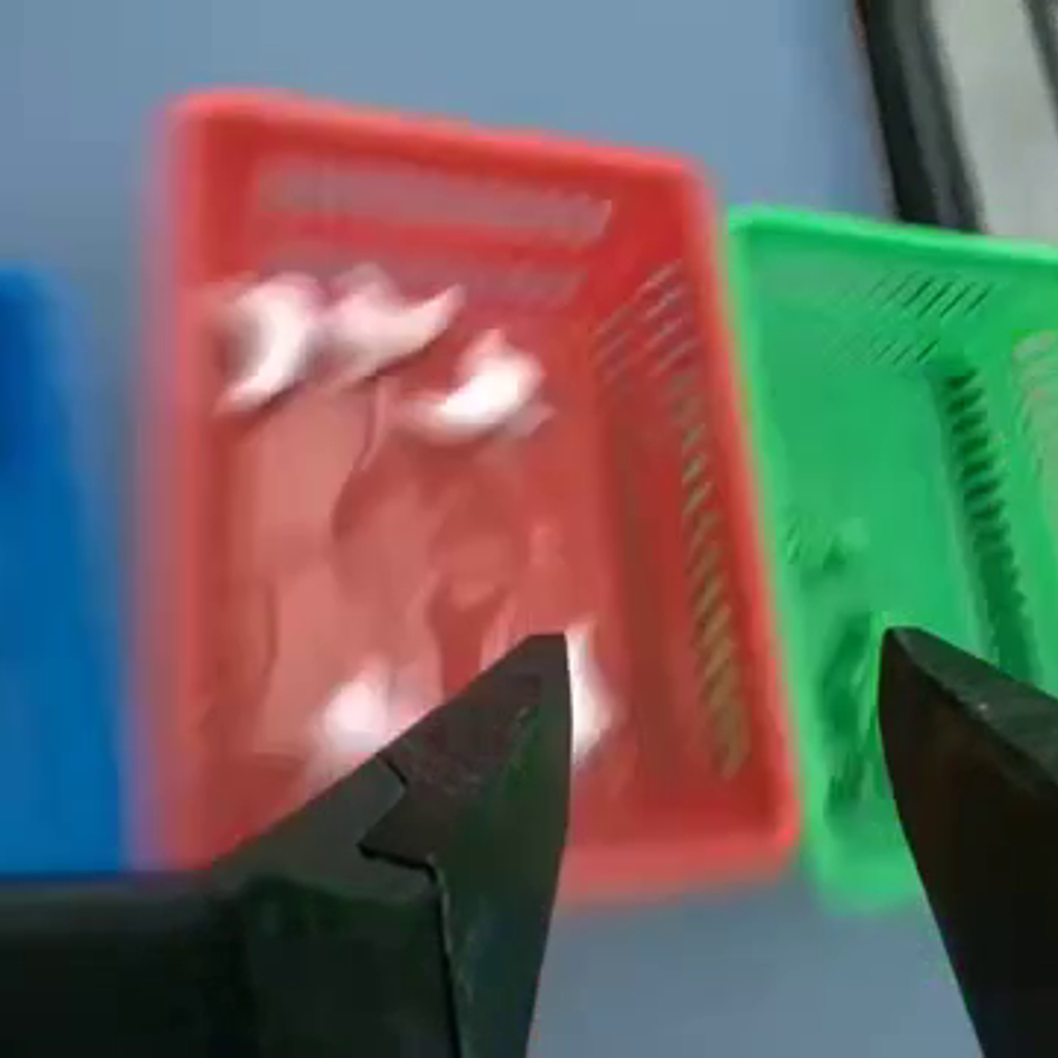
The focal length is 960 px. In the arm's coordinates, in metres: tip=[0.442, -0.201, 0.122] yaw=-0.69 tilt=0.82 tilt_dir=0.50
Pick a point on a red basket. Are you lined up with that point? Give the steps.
Red basket: at (459, 501)
Spot straight below the gripper: (474, 802)
Gap right in the image ≈ -0.008 m
Gap up in the image ≈ 0.070 m
Image right, in the arm's axes = (cos(yaw), sin(yaw)) = (cos(-0.69), sin(-0.69)) = (0.771, -0.637)
Image up, in the arm's axes = (-sin(yaw), cos(yaw)) = (0.637, 0.771)
Move = gap right × image right + gap up × image up = -0.008 × (0.771, -0.637) + 0.070 × (0.637, 0.771) = (0.038, 0.059) m
Goal = tip + move = (0.442, -0.201) + (0.038, 0.059) = (0.480, -0.142) m
Length of the move = √(0.038² + 0.059²) = 0.070 m
Lined up (within 0.02 m)? 0.070 ≥ 0.02, so no
